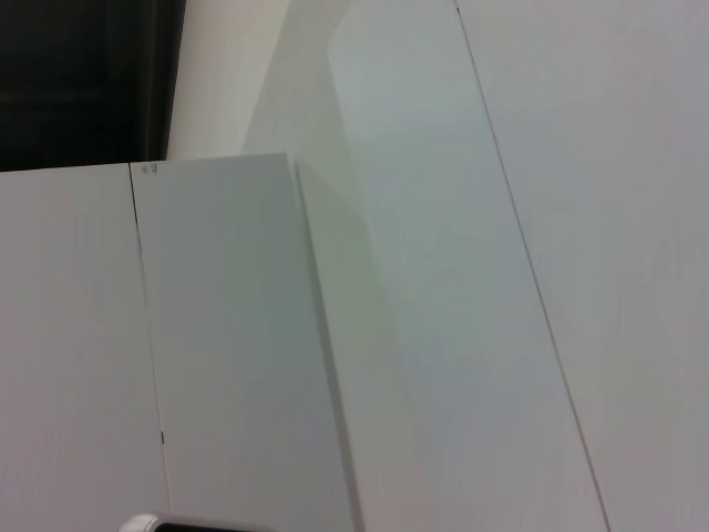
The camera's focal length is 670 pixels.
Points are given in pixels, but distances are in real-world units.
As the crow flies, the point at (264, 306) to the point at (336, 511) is 1.4 ft.
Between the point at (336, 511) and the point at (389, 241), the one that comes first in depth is the point at (389, 241).
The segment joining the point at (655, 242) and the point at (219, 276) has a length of 3.1 ft.
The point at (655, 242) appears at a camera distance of 1.7 ft.
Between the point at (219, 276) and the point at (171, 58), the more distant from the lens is the point at (171, 58).
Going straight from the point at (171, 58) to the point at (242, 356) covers 6.4 ft.
